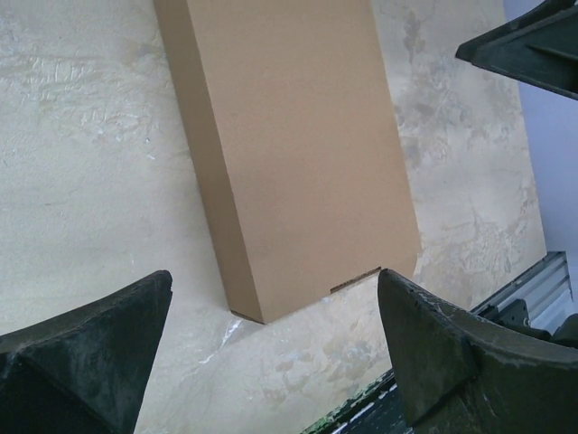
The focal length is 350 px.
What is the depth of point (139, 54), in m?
0.27
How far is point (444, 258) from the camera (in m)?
0.47
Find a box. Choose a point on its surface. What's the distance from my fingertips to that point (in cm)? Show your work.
Where the fingertips would meet: pixel (274, 279), depth ≈ 14.8 cm
Box: pixel (280, 80), depth ≈ 25.8 cm
Ahead = object depth - fingertip depth = 25.8 - 14.8 = 11.0 cm
Right of the fingertips ≈ -0.2 cm
Down from the fingertips ≈ -12.7 cm
Total distance = √(ahead² + right² + down²) = √(11.0² + (-0.2)² + (-12.7)²) = 16.8 cm
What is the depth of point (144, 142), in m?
0.26
